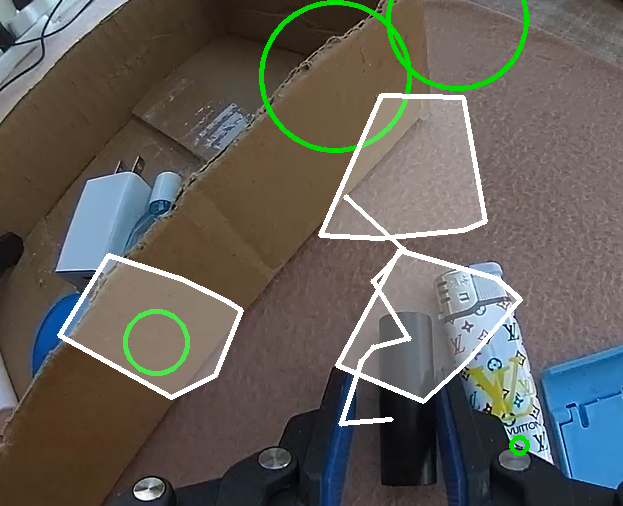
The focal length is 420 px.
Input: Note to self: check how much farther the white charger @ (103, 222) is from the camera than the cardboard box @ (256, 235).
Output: 34 mm
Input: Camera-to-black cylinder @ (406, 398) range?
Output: 110 mm
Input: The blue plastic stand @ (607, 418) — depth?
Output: 96 mm
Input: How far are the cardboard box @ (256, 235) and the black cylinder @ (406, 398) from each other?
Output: 64 mm
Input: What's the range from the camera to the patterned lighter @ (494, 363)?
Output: 110 mm
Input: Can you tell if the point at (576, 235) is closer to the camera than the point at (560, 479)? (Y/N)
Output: N
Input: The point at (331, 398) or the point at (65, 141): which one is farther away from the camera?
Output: The point at (65, 141)
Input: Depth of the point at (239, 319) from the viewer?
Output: 145 mm
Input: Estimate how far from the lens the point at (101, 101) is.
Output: 212 mm
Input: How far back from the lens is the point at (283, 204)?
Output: 127 mm
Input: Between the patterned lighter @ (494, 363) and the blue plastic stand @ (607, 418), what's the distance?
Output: 43 mm
